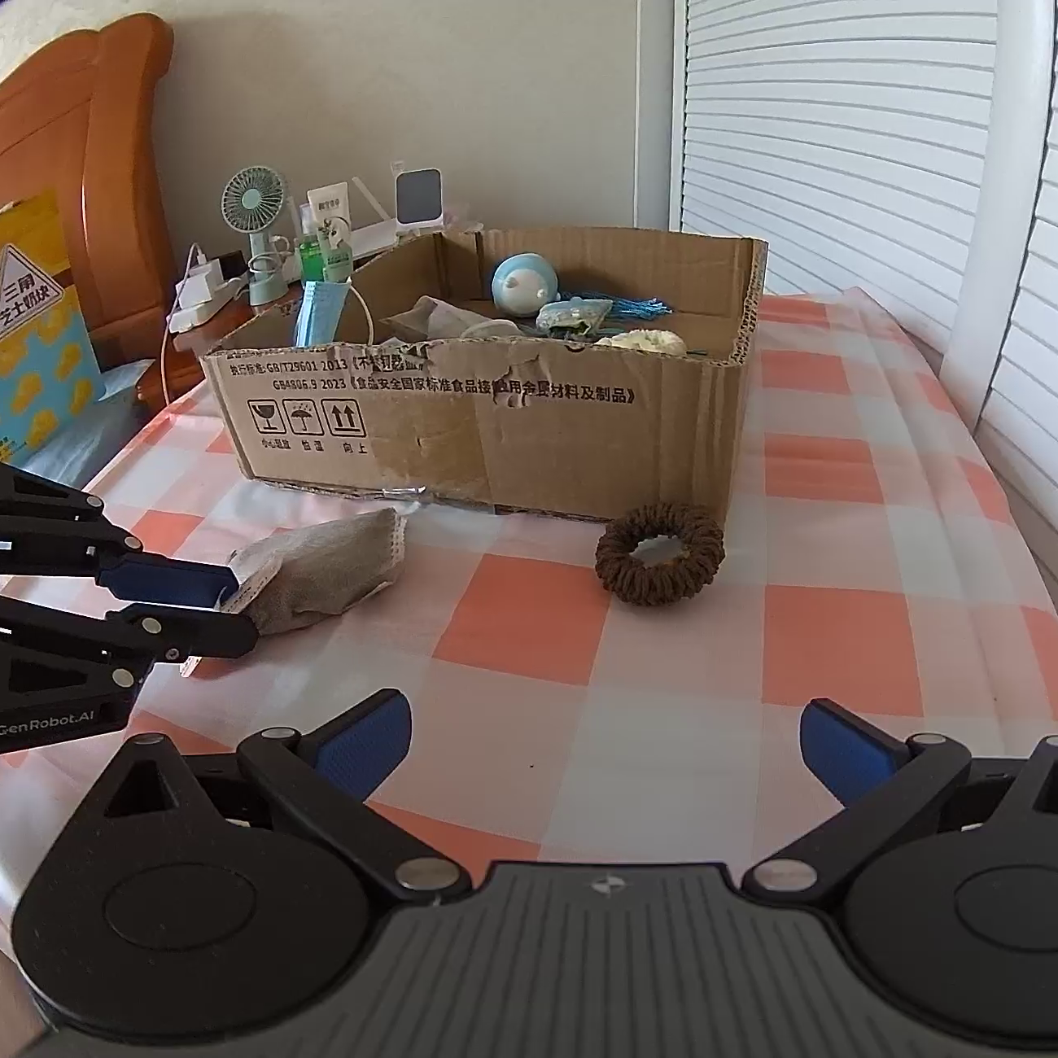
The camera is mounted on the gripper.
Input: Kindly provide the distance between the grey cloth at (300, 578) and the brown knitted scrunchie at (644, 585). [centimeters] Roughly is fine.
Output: About 13 centimeters, straight-line.
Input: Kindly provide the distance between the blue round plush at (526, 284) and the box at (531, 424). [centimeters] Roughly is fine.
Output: About 20 centimeters, straight-line.
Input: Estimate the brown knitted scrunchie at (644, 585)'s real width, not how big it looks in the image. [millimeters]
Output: Around 48 millimeters across.
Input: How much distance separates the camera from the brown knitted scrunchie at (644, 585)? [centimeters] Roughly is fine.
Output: Around 21 centimeters.
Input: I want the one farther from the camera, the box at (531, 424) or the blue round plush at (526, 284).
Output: That's the blue round plush.
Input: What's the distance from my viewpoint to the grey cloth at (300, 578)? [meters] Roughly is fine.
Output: 0.21 meters.
